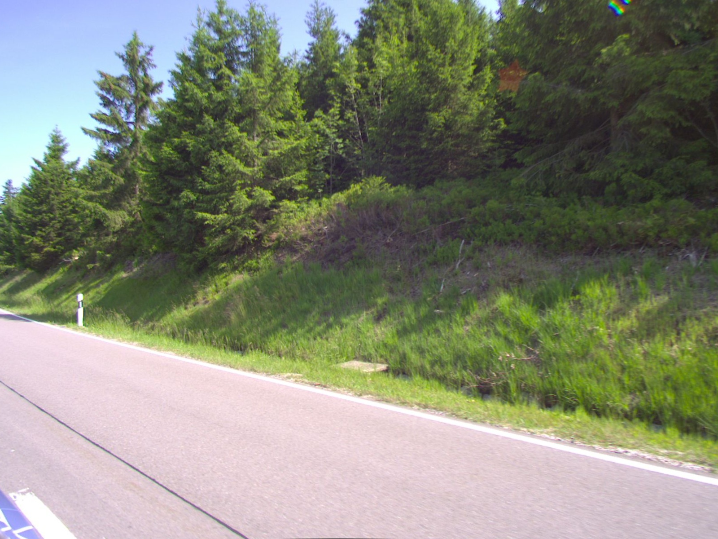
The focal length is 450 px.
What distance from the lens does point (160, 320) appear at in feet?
46.4

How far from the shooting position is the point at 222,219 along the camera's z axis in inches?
583

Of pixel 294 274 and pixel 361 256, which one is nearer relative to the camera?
pixel 361 256

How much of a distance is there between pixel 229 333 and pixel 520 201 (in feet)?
26.8

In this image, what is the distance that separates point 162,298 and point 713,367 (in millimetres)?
15045

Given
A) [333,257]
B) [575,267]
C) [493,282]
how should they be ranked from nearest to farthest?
[575,267] < [493,282] < [333,257]

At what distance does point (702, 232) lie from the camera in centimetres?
776

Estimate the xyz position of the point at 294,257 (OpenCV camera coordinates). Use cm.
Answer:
(-196, -36, 1337)

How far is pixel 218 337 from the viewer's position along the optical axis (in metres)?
11.5

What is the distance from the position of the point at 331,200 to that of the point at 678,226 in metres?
9.88

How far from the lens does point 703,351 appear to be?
19.8 feet

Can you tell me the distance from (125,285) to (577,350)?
18906 millimetres

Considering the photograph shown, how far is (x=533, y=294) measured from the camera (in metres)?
8.14

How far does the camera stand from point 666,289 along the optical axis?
7.04 m

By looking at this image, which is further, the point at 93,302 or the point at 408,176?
the point at 93,302

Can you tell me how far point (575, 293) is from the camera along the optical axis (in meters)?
7.64

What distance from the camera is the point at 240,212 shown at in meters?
14.9

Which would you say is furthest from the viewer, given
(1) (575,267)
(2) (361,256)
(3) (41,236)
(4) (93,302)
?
(3) (41,236)

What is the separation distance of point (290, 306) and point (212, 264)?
464 cm

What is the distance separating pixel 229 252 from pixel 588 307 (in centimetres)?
1226

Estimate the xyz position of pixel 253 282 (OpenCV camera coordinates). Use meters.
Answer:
(-3.14, 0.37, 13.22)

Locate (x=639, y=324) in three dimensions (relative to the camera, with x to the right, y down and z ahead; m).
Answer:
(4.06, 0.78, 6.67)

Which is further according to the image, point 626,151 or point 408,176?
point 408,176
